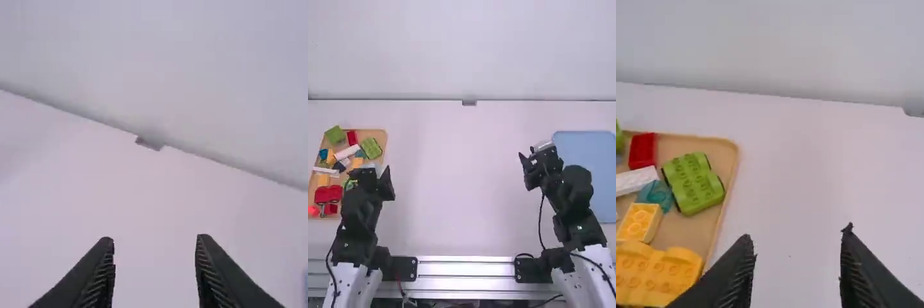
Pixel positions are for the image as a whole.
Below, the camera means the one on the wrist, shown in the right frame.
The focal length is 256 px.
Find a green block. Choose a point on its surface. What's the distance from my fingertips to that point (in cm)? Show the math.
Where the fingertips would meet: at (797, 246), depth ≈ 9.5 cm
Green block: at (694, 182), depth ≈ 34.1 cm
Forward = object depth − fingertip depth = 34.1 − 9.5 = 24.6 cm
Right of the fingertips ≈ -13.7 cm
Down from the fingertips ≈ 0.5 cm
Total distance = √(forward² + right² + down²) = √(24.6² + (-13.7)² + 0.5²) = 28.2 cm
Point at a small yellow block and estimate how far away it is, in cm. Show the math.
Location: (639, 221)
Opposite edges: (632, 241), (650, 203)
Size in the image = √((650 − 632)² + (241 − 203)²) = 42 px
True size ≈ 4.6 cm
Depth = focal length × true size ÷ size in the image = 256 × 4.6 ÷ 42 = 28.0 cm
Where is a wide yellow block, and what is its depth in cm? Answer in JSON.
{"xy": [646, 273], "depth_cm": 25.1}
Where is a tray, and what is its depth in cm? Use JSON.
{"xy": [723, 152], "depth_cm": 41.2}
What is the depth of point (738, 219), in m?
0.329
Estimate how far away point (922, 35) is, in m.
0.475
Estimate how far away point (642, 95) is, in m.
0.516
